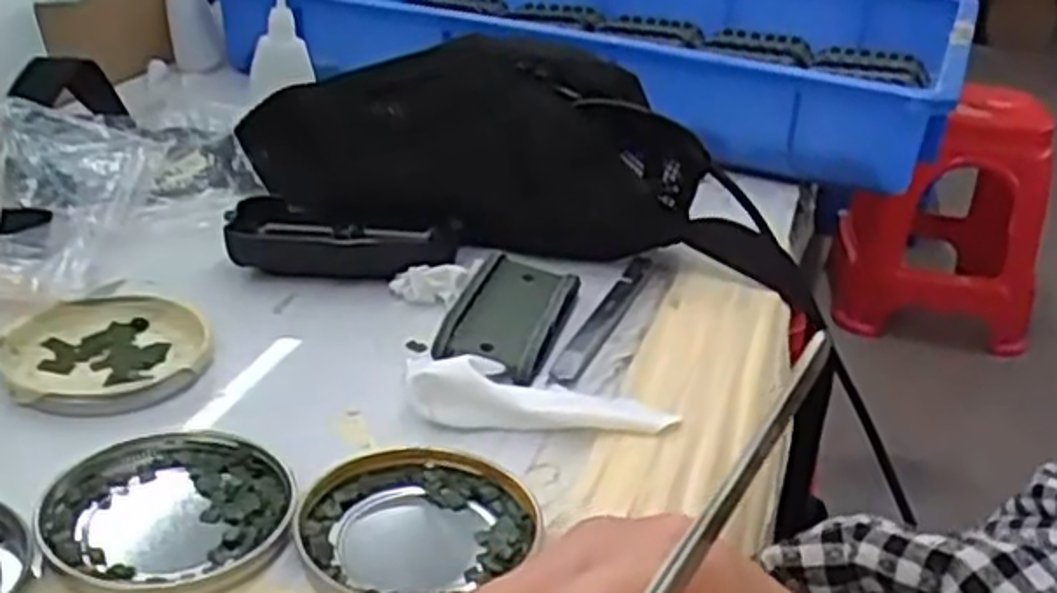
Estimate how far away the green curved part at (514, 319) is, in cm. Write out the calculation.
Opposite edges: (454, 301), (559, 334)
Actual size ≈ 4.9 cm
Size in the image = √((559 - 454)² + (334 - 301)²) = 110 px
Focal length ≈ 1040 px
Depth = focal length × actual size / size in the image = 1040 × 4.9 / 110 = 46.3 cm
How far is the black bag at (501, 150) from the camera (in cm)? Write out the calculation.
Opposite edges: (249, 111), (699, 183)
Actual size ≈ 24.8 cm
Size in the image = √((699 - 249)² + (183 - 111)²) = 456 px
Depth = focal length × actual size / size in the image = 1040 × 24.8 / 456 = 56.6 cm
